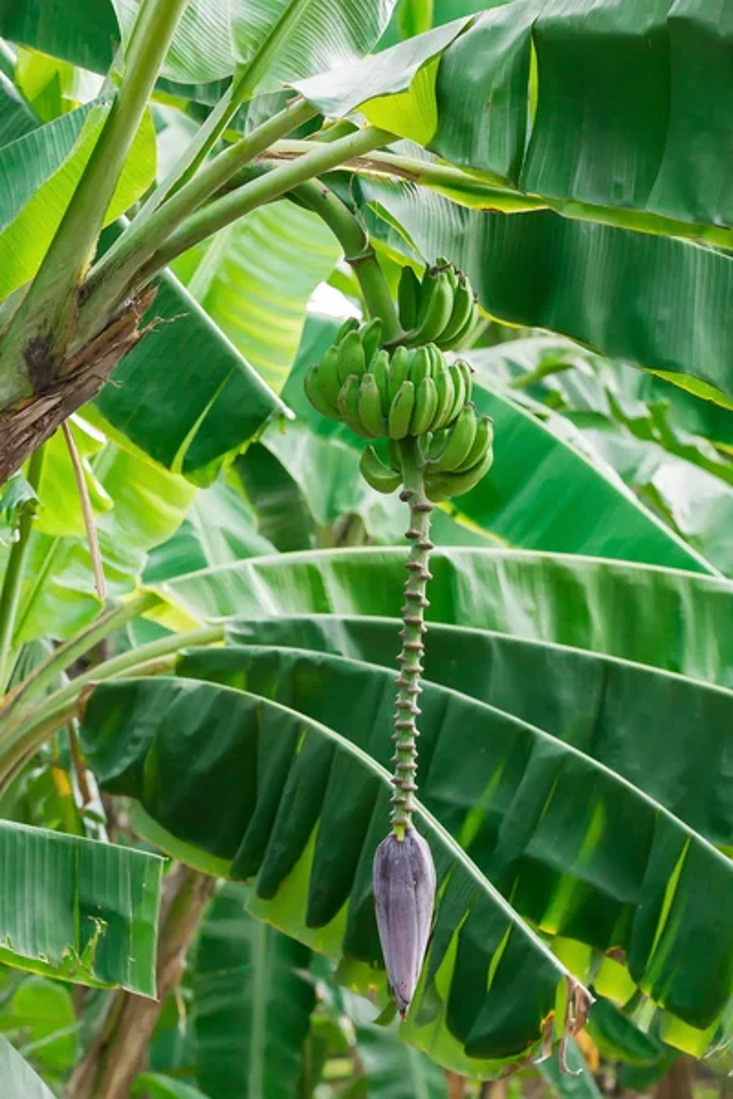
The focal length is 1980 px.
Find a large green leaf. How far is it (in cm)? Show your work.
Pixel: (321, 852)
Endpoints: (98, 687), (541, 1028)
Span in pixels = √((541 − 98)² + (1028 − 687)²) = 559 px
True span ≈ 113.4 cm
Distance from the camera = focal length × true span ÷ span in pixels = 1980 × 113.4 ÷ 559 = 401.7 cm
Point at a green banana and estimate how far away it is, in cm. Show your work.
Pixel: (435, 306)
Endpoints: (424, 343), (442, 272)
Span in pixels = √((442 − 424)² + (343 − 272)²) = 73 px
True span ≈ 11.9 cm
Distance from the camera = focal length × true span ÷ span in pixels = 1980 × 11.9 ÷ 73 = 322.8 cm
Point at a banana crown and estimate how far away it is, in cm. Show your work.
Pixel: (387, 385)
Endpoints: (308, 372), (470, 398)
Span in pixels = √((470 − 308)² + (398 − 372)²) = 164 px
True span ≈ 25.2 cm
Distance from the camera = focal length × true span ÷ span in pixels = 1980 × 25.2 ÷ 164 = 304.2 cm
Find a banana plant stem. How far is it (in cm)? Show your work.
Pixel: (411, 640)
Endpoints: (404, 837), (415, 442)
Span in pixels = √((415 − 404)² + (837 − 442)²) = 395 px
True span ≈ 55.8 cm
Distance from the camera = focal length × true span ÷ span in pixels = 1980 × 55.8 ÷ 395 = 279.7 cm
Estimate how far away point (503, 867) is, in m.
4.022
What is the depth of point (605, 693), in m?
4.211
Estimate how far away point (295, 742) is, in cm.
403.6
